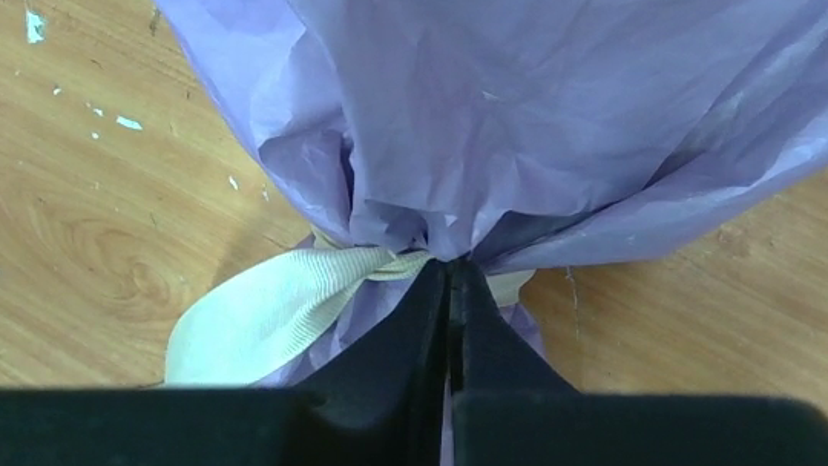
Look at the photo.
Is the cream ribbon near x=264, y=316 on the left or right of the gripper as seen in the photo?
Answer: left
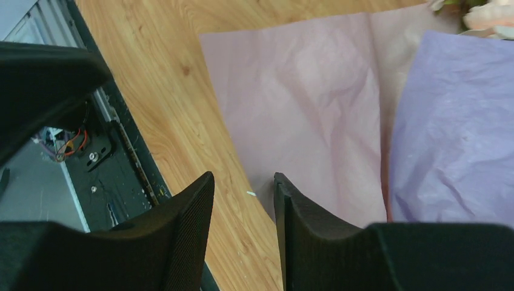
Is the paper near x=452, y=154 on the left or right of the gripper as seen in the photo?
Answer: right
